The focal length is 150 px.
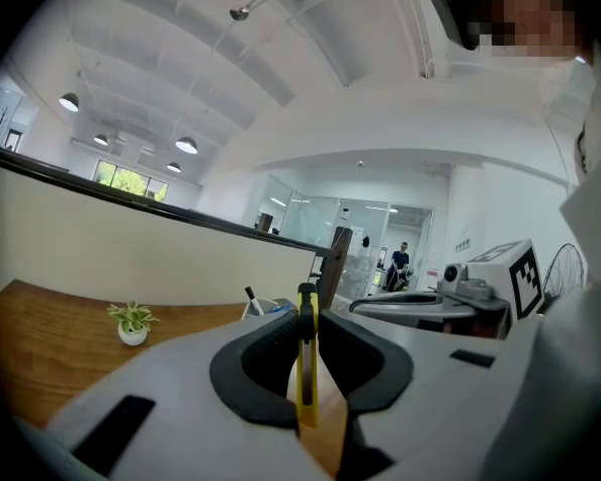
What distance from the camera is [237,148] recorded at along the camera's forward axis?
3.554m

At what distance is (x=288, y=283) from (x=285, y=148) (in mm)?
2307

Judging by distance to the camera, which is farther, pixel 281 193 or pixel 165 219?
pixel 281 193

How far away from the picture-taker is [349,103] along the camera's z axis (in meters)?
1.642

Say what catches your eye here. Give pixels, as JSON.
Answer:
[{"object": "yellow utility knife", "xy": [307, 359]}]

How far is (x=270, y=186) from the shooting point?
3765mm

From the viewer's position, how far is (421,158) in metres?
1.174

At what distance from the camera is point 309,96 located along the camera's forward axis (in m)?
2.207

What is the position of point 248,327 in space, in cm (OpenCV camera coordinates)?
(-2.9, 4.8, 7.7)

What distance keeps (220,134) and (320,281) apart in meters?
5.058

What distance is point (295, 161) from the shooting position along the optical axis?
7.311ft

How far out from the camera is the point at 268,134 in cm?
272.7

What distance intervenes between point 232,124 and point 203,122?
0.852m

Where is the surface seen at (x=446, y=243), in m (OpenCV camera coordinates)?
(2.487, 0.075, 1.984)

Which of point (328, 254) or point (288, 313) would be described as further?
point (328, 254)

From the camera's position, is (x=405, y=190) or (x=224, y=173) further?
(x=224, y=173)

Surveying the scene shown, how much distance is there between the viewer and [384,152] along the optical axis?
53.07 inches

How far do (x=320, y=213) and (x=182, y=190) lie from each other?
4.774 m
